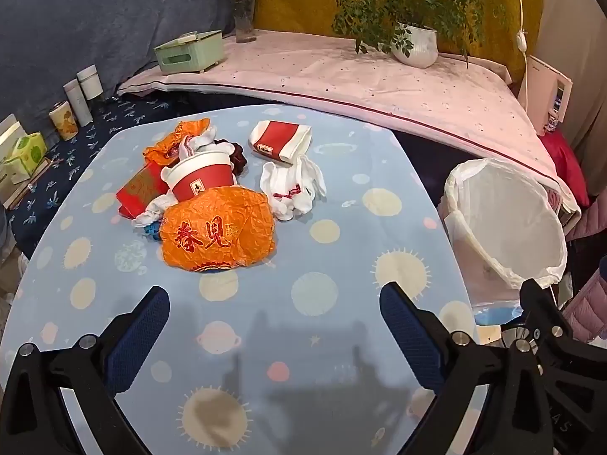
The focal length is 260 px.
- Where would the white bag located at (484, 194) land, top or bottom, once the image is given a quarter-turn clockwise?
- Bottom
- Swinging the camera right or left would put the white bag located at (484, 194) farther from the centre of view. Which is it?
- Left
